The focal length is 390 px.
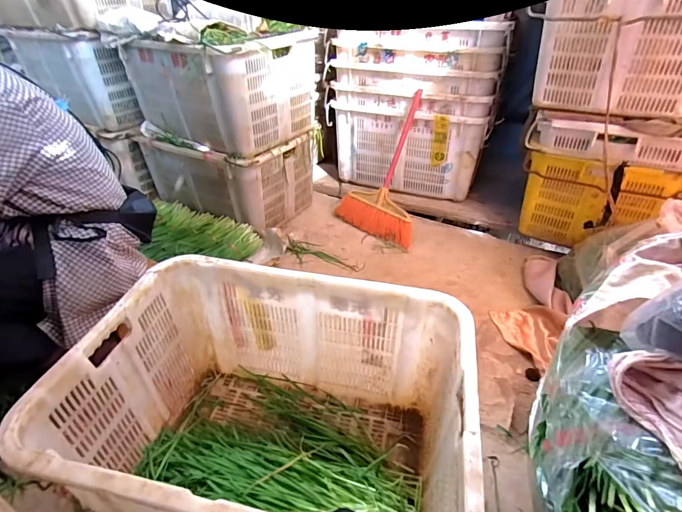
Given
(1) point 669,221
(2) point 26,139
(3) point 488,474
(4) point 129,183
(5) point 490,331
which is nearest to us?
(2) point 26,139

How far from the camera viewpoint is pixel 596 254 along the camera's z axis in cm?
108.8

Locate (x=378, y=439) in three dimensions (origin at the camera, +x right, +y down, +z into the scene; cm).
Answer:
(8.4, 41.1, 87.4)

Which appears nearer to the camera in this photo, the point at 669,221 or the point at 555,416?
the point at 555,416

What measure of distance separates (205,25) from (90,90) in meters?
0.623

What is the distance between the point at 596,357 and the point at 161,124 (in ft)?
4.760

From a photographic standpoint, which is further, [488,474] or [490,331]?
[490,331]

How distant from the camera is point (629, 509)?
15.64 inches

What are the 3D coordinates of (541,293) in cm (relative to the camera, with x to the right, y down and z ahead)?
(62.4, 11.8, 121.2)

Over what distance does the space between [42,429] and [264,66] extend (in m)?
1.059

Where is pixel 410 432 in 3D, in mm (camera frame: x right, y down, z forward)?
(159, 403, 893)

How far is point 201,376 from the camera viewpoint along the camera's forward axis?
39.63 inches

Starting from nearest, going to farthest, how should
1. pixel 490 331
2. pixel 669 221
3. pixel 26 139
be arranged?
pixel 26 139 → pixel 669 221 → pixel 490 331

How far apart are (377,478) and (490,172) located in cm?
178.7

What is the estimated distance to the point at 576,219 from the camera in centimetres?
130.8

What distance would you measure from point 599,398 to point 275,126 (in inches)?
46.27

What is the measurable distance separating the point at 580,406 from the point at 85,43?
5.608ft

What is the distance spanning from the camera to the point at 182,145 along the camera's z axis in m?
1.384

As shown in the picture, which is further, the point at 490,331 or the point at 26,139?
the point at 490,331

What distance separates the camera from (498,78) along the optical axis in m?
1.320

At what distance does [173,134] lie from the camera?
4.615 feet

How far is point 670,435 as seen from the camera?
1.349 feet

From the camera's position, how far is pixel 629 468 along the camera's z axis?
0.418m
